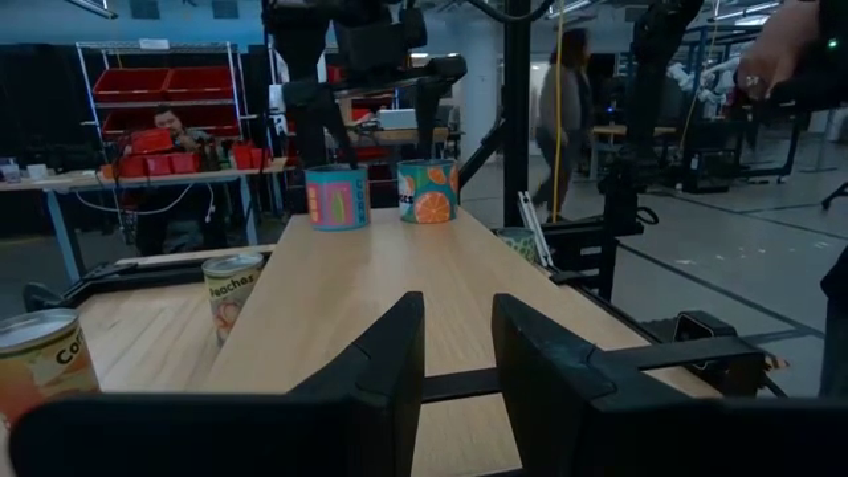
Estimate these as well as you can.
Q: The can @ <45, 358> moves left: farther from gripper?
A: Yes.
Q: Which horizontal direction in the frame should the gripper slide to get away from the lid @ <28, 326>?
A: right
